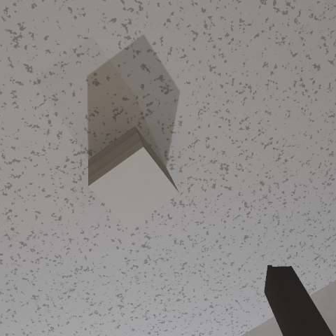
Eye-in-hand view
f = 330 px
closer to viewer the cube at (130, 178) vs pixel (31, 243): the cube at (130, 178)
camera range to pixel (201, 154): 274 millimeters
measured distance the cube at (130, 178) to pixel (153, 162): 19 millimeters
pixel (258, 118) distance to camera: 271 millimeters
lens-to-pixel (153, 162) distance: 218 millimeters
